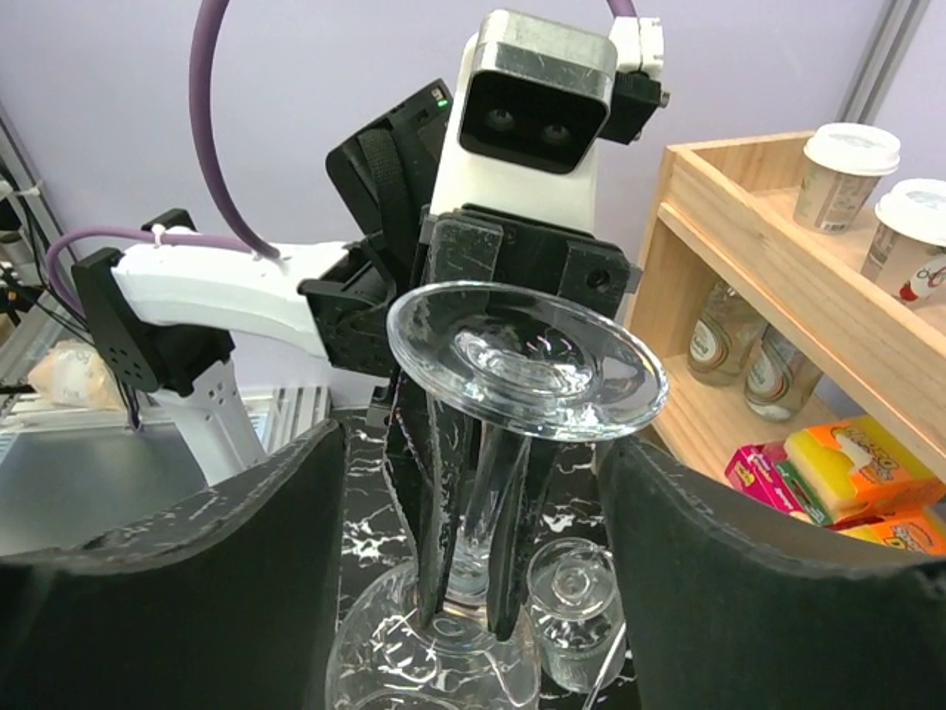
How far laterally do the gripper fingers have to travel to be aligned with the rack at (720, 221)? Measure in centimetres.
right 20.6
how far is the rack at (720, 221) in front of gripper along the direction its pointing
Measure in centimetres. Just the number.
32.1
